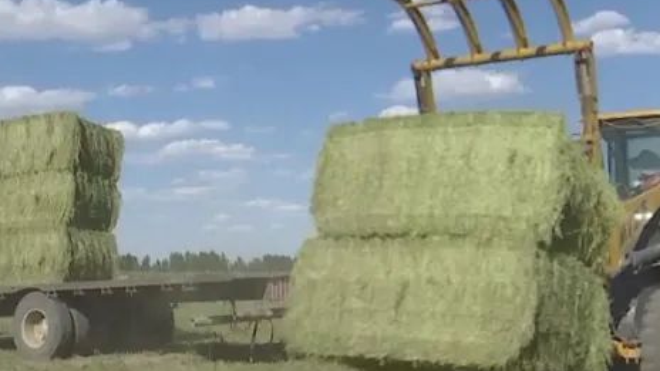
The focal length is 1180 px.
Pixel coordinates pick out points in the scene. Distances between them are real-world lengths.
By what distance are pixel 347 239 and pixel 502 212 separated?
1.22 meters

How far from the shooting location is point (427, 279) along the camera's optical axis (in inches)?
322

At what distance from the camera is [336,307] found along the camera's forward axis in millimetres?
8489

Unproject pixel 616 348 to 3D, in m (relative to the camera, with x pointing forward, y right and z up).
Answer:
(9.44, 2.28, -1.30)

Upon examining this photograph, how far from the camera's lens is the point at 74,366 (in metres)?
14.7

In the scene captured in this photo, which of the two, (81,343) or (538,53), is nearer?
(538,53)

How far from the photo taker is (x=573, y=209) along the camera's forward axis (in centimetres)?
836

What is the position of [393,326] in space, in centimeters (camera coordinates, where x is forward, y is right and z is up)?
(823, 44, -98)

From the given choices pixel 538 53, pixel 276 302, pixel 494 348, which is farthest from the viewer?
pixel 276 302

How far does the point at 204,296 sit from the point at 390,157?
7.83 m

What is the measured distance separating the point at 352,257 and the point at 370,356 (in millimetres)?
745

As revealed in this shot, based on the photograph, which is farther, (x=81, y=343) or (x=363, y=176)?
(x=81, y=343)

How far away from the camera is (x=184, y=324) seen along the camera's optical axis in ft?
72.0

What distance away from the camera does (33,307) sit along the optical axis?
1628 centimetres

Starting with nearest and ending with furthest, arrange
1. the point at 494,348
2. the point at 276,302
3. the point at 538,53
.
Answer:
the point at 494,348 → the point at 538,53 → the point at 276,302

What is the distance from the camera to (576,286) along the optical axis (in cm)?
829

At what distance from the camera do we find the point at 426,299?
8161 mm

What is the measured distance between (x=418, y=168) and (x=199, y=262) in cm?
1768

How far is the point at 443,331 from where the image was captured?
26.4 feet

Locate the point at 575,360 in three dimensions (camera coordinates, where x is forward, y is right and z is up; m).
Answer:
(8.25, 1.70, -1.22)

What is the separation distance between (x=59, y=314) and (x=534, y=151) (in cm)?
955

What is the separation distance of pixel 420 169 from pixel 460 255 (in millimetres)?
724

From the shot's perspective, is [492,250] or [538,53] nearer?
[492,250]
